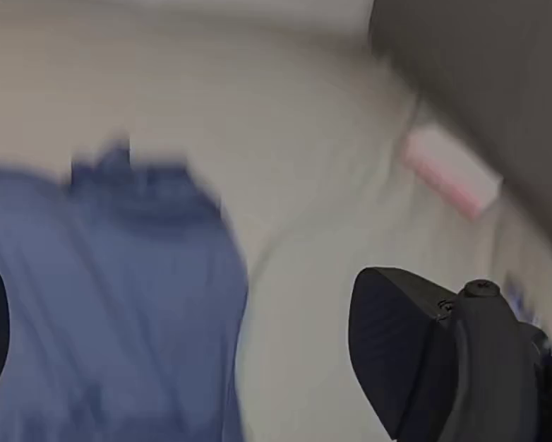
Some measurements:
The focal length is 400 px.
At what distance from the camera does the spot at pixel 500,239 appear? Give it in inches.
26.0 in, roughly.
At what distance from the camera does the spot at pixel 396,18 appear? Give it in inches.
44.8 in, roughly.
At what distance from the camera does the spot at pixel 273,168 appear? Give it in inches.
25.5 in, roughly.
